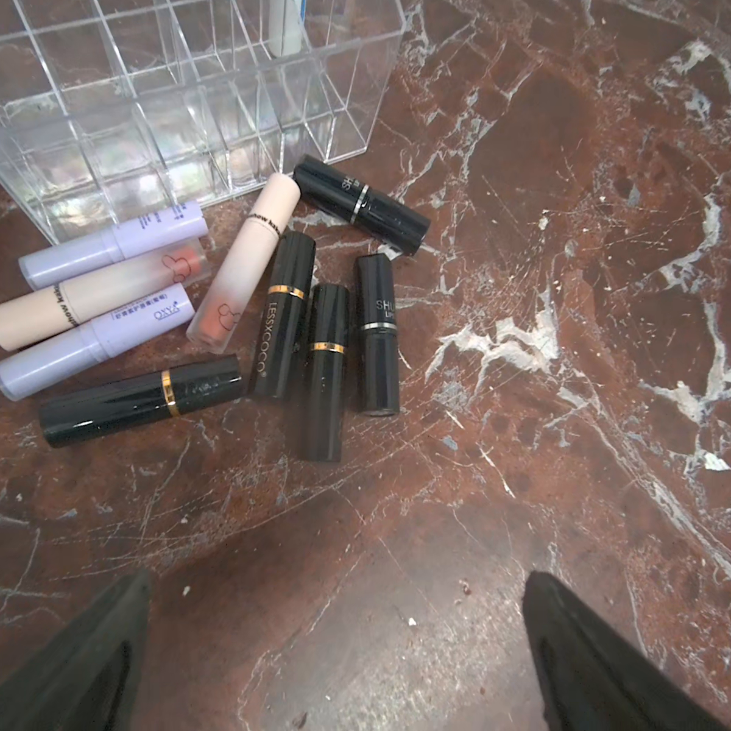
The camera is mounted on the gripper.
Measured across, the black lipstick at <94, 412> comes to 1.9 centimetres.
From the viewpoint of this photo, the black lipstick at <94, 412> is 16.5 centimetres away.
